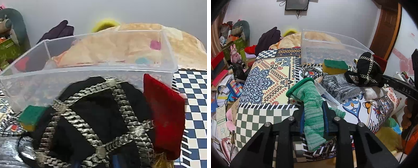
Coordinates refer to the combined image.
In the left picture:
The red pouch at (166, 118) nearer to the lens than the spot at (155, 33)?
yes
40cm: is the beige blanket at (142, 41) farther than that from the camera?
no
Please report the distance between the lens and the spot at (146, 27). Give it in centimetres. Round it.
About 80cm.
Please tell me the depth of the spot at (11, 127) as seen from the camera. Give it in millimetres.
It's roughly 233mm from the lens.
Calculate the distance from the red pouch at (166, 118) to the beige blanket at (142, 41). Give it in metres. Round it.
That's roughly 0.21m.
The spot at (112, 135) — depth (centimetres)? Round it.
Estimated at 12cm.
